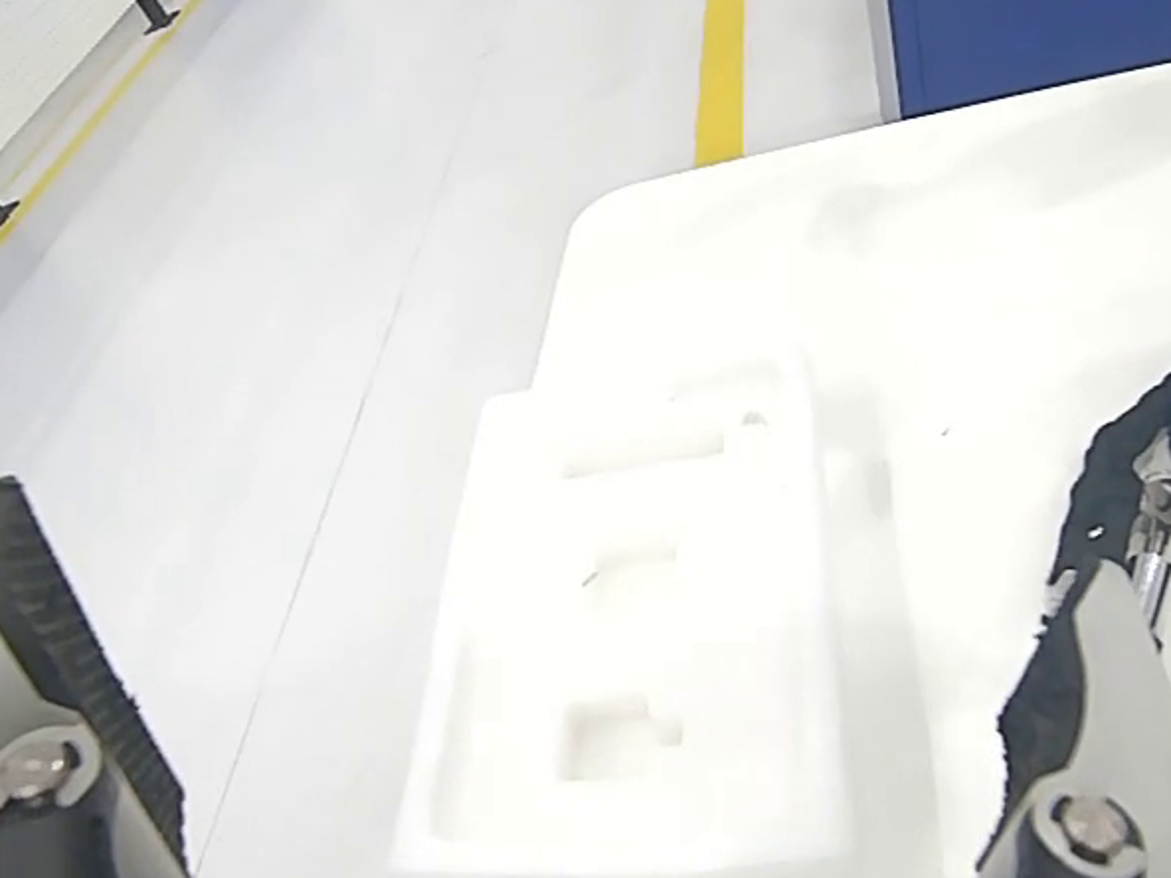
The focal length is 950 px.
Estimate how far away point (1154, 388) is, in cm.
46.0
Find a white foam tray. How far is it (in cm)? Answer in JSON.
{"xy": [633, 677], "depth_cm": 44.3}
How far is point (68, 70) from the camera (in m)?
3.599
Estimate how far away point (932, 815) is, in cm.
38.8
